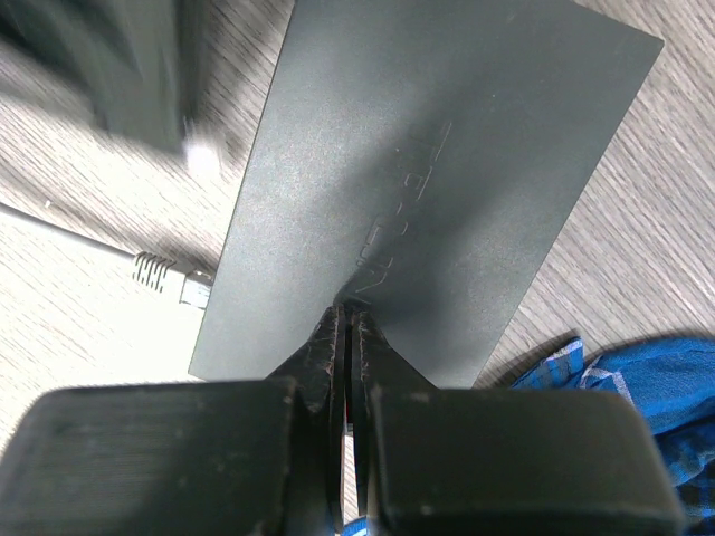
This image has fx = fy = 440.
<question>Estimate the camera's range to the spot at (79, 334). Give it in cm.</question>
<answer>About 19 centimetres.</answer>
<question>Estimate the camera's range to the spot at (152, 264). Give it in cm.</question>
<answer>About 16 centimetres.</answer>
<question>Estimate the camera's range to the spot at (62, 348). Give it in cm.</question>
<answer>About 20 centimetres.</answer>
<question>Estimate the camera's range to the spot at (410, 169). Give it in cm.</question>
<answer>About 13 centimetres.</answer>
